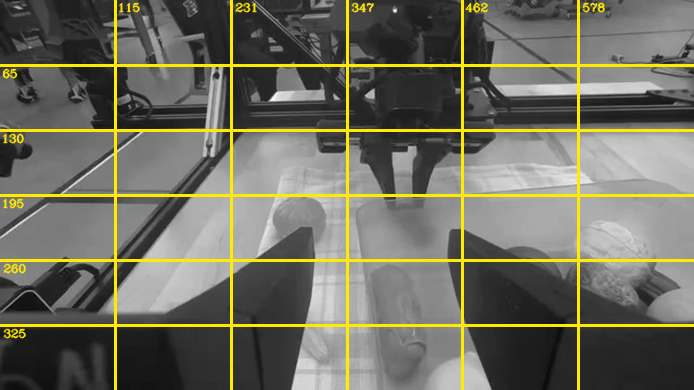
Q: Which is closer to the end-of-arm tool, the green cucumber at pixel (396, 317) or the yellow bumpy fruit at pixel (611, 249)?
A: green cucumber
